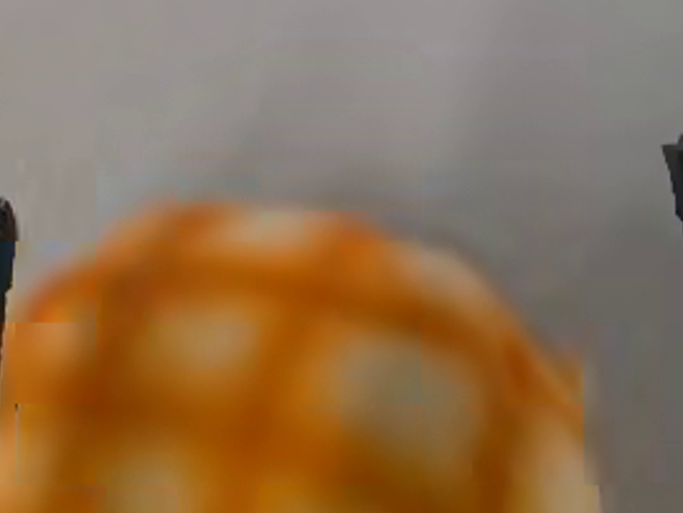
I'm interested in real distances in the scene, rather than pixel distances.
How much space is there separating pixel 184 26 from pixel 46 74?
2.9cm

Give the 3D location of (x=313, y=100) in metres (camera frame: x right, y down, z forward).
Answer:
(-0.005, -0.028, 0.180)

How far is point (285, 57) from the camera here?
0.607 ft

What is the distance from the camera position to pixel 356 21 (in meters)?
0.186

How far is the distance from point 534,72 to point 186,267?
2.97 inches

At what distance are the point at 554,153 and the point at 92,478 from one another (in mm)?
89

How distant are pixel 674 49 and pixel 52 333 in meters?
0.113

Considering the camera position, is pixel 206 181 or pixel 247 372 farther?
pixel 206 181

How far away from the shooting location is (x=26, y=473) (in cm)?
12.4

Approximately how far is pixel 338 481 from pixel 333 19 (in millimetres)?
99

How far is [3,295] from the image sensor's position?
100 mm

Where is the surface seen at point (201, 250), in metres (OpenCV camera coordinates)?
(-0.019, -0.001, 0.136)

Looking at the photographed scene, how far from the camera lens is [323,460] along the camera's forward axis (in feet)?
0.389

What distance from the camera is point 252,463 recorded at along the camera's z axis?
0.392 feet

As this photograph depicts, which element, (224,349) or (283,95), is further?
(283,95)

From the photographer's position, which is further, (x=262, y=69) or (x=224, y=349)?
(x=262, y=69)

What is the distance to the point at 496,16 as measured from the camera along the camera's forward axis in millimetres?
182

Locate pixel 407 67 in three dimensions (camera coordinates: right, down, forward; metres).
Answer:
(0.012, -0.034, 0.180)

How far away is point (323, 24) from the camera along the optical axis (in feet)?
0.614

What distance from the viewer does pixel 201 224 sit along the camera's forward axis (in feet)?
0.461

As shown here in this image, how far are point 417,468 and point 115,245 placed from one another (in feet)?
0.174
